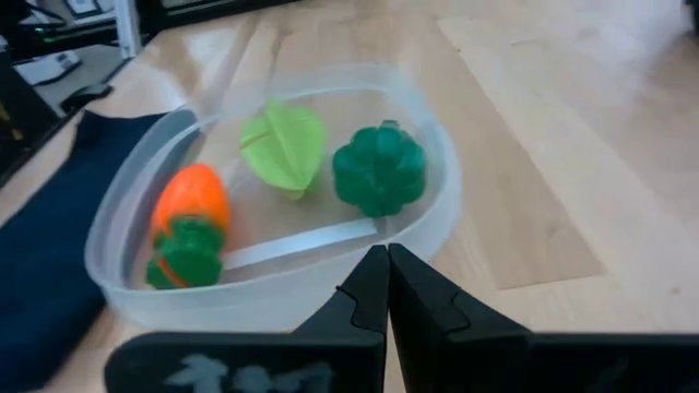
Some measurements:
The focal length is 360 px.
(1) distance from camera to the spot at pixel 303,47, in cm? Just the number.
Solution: 41.3
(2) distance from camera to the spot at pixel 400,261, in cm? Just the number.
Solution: 8.9
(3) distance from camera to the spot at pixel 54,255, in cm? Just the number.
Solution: 21.0
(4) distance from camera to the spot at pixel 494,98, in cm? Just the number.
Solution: 26.8
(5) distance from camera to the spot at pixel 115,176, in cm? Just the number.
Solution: 26.0
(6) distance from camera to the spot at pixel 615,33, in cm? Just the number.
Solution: 30.7
